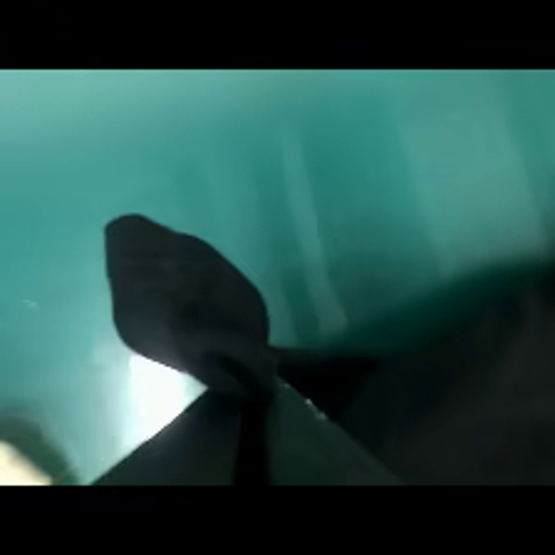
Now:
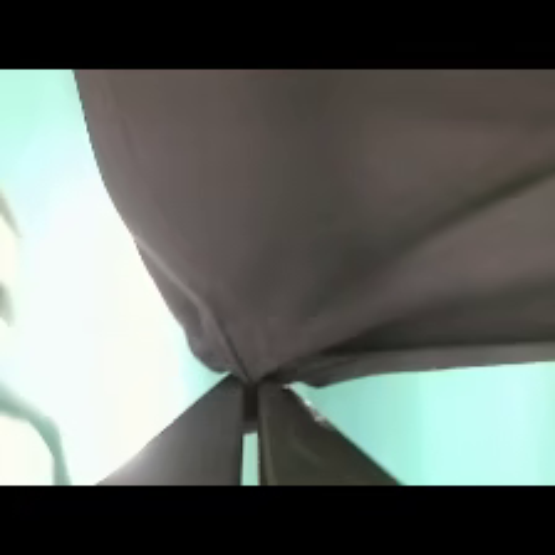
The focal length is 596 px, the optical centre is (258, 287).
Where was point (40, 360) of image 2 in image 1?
out of view
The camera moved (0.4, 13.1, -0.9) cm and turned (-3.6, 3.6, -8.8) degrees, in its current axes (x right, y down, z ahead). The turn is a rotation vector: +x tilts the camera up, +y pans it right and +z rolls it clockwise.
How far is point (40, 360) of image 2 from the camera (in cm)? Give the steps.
Match in image 1: out of view, so can't triangulate
Estimated depth ≈ 38.7 cm
